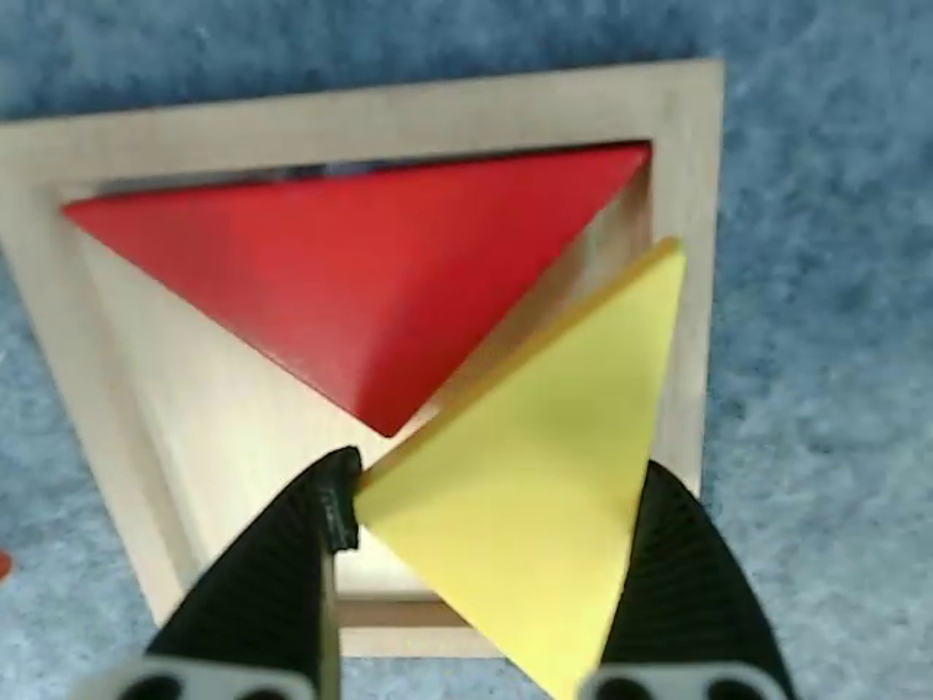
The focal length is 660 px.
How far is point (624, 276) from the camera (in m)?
0.097
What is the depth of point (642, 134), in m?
0.099
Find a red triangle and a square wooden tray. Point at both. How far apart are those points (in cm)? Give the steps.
Red triangle: at (368, 283), depth ≈ 11.0 cm
Square wooden tray: at (196, 429), depth ≈ 13.6 cm
Difference in the image plane ≈ 4.8 cm
Depth difference = 13.6 - 11.0 = 2.6 cm
Total distance = sqrt(difference in the image plane^2 + depth difference^2) = sqrt(4.8^2 + 2.6^2) = 5.5 cm
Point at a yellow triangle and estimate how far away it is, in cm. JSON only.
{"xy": [506, 502], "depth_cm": 10.7}
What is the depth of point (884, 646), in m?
0.153
